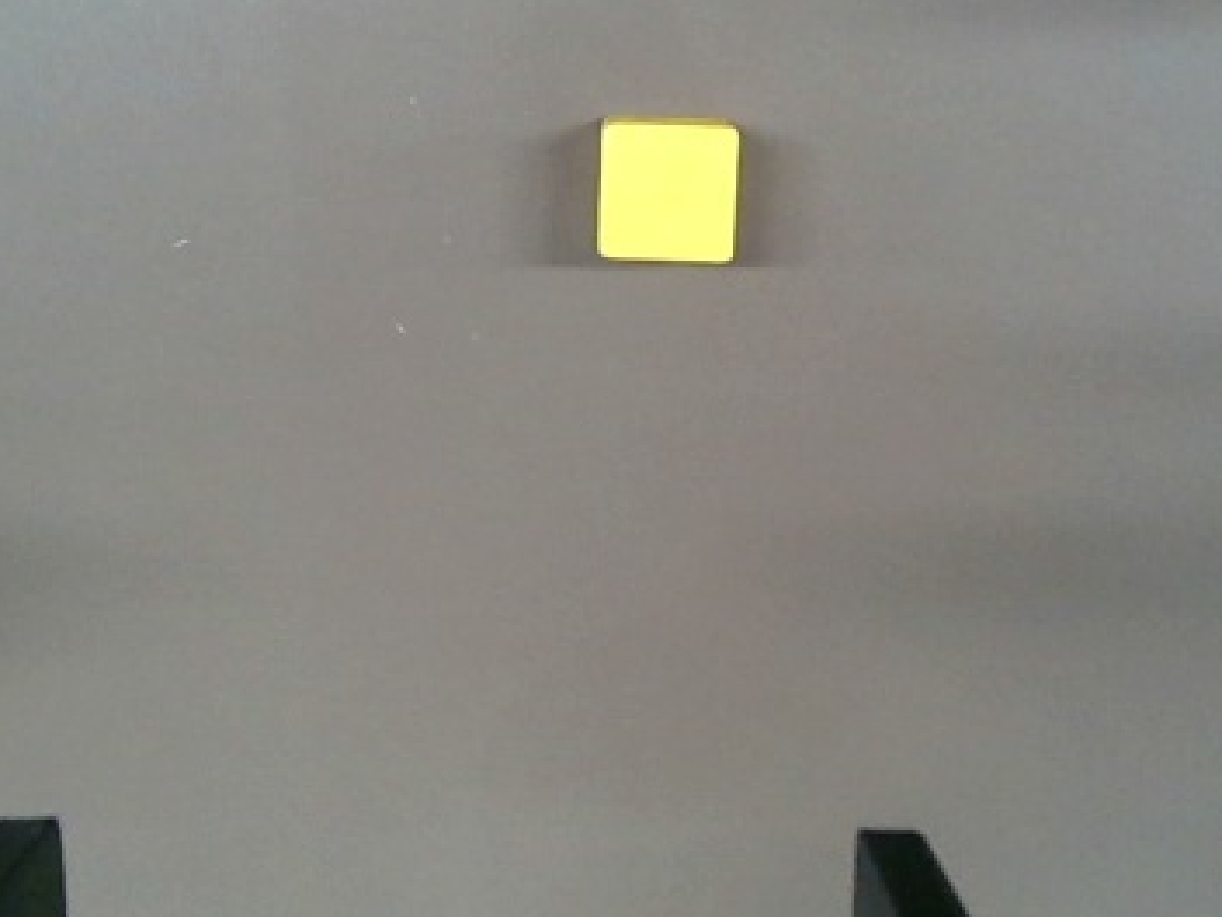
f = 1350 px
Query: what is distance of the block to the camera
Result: It's about 49.3 cm away.
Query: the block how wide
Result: 5.5 cm
